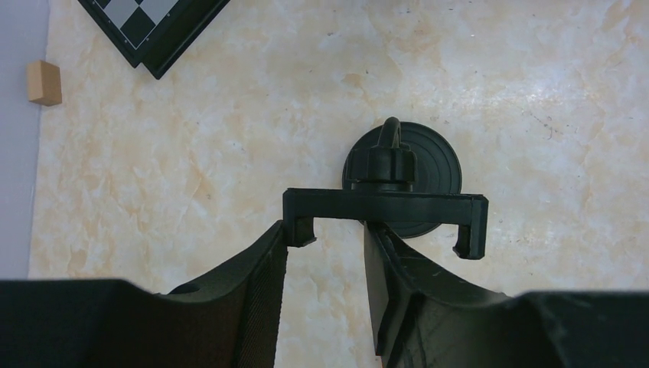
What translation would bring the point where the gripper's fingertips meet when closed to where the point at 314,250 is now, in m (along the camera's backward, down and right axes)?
(-0.193, 0.049, -0.015)

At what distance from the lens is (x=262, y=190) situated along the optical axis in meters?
0.36

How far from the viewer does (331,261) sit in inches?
13.30

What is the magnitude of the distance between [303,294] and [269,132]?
176mm

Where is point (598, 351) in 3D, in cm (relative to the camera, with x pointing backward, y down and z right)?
(-3.0, 1.5, 2.5)

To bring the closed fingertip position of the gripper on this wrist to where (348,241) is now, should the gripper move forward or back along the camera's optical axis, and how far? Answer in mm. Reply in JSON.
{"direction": "forward", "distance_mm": 186}

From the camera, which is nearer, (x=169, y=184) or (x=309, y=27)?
(x=309, y=27)

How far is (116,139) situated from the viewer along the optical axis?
411 mm

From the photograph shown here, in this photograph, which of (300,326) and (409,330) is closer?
(409,330)

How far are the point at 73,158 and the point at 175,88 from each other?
17.1 centimetres

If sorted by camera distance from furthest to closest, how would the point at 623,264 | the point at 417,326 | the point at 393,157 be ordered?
the point at 623,264
the point at 393,157
the point at 417,326

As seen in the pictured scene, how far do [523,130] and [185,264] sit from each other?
37.8 cm

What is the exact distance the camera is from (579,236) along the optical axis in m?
0.29

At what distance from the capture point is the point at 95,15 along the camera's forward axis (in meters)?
0.38

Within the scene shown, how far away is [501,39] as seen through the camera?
312mm

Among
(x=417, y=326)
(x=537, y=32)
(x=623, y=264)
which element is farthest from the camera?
(x=537, y=32)

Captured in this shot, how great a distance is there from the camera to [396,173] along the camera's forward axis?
13.3 centimetres

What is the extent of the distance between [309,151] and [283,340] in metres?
0.20

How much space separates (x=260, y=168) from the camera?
0.36 metres

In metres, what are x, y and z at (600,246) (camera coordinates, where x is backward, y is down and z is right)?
(-0.284, 0.054, 0.235)

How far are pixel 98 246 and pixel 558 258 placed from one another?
1.657ft

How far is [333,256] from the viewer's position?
33.8 cm

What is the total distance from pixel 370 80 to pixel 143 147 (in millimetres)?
282

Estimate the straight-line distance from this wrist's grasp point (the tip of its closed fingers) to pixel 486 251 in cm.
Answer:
21.6

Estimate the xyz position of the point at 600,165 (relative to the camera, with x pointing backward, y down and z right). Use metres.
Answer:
(-0.287, -0.017, 0.238)

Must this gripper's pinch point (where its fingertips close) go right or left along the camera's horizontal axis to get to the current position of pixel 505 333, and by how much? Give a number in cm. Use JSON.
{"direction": "right", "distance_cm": 2.2}

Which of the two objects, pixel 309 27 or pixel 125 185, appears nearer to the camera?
pixel 309 27
